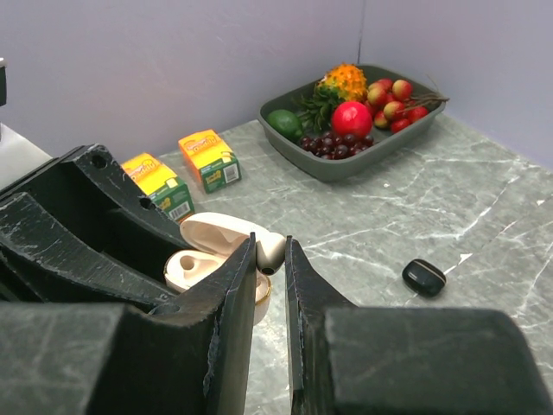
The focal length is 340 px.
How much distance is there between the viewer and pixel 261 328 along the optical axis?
435 mm

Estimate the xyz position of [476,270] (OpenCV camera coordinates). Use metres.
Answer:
(0.277, 0.092, 0.481)

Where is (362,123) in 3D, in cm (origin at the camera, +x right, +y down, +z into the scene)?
(15.0, -15.5, 63.9)

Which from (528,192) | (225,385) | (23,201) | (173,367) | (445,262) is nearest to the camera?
(173,367)

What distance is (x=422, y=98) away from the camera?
692 mm

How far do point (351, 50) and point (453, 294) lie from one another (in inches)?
25.79

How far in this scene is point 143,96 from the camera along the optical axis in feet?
2.092

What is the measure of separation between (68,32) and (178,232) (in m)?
0.514

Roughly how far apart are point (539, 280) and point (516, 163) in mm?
263

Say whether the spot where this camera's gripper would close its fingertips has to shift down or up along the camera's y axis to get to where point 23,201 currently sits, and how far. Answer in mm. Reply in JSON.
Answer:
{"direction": "up", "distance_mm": 20}

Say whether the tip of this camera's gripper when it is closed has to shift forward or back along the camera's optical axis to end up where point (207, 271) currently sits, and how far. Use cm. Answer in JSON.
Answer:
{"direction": "forward", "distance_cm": 2.2}

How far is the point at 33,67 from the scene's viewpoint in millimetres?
519

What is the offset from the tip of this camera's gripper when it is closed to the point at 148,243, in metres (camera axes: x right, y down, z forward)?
(-0.068, 0.002, 0.037)

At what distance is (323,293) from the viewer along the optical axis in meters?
0.088

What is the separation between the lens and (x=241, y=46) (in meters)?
0.689

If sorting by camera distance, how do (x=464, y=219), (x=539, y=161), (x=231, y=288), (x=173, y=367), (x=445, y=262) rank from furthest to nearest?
(x=539, y=161) > (x=464, y=219) > (x=445, y=262) > (x=231, y=288) > (x=173, y=367)

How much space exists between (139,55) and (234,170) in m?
0.261

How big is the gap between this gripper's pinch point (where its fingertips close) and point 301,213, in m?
0.421

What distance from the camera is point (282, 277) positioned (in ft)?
1.592

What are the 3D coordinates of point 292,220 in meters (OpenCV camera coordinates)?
(0.016, 0.024, 0.559)

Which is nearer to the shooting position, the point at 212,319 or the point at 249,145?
the point at 212,319

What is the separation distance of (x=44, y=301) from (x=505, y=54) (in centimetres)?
74.7

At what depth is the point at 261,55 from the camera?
72.8cm

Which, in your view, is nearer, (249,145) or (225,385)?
(225,385)

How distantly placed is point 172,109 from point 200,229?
22.95 inches

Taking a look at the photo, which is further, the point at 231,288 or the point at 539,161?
the point at 539,161

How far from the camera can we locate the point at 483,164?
637 millimetres
